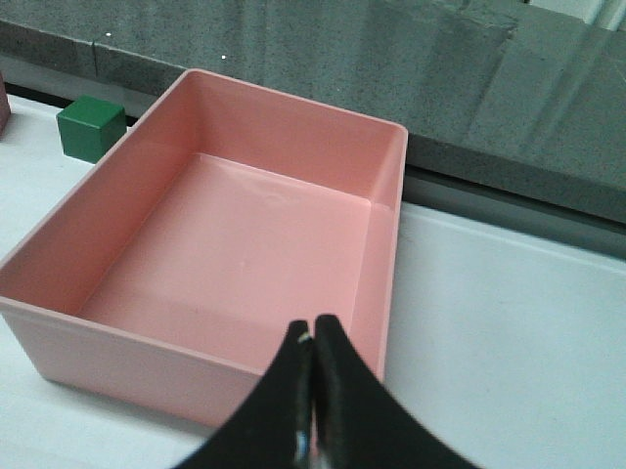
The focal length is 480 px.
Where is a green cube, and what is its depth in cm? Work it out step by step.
Position in the image: (92, 122)
Endpoints: (80, 158), (98, 100)
Size in pixels = sqrt((98 - 80)^2 + (158 - 100)^2) = 61 px
Real size: about 6.5 cm
Distance = focal length * real size / size in pixels = 480 * 6.5 / 61 = 51.1 cm
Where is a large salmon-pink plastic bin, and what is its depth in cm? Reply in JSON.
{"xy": [238, 217], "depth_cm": 49.7}
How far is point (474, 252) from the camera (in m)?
0.535
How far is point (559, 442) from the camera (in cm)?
38.8
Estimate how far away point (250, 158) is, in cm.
55.7
